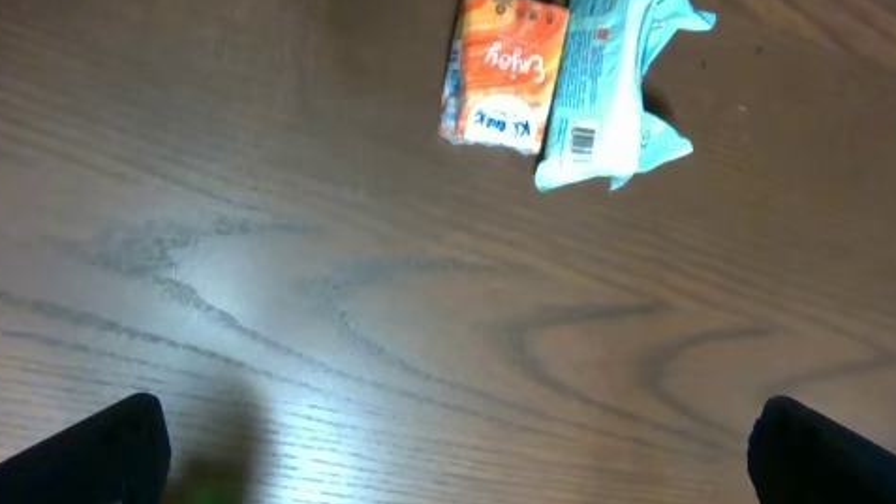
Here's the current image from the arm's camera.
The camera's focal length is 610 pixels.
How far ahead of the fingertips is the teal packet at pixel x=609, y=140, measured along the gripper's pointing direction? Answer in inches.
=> ~9.0 in
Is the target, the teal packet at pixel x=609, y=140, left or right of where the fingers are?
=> right
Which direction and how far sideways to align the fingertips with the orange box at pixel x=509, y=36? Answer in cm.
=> 2.6 cm right
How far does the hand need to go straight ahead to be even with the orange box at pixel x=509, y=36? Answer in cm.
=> ~23.4 cm
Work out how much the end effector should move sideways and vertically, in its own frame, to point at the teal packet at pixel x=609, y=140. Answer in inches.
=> 3.1 in right / 1.3 in down
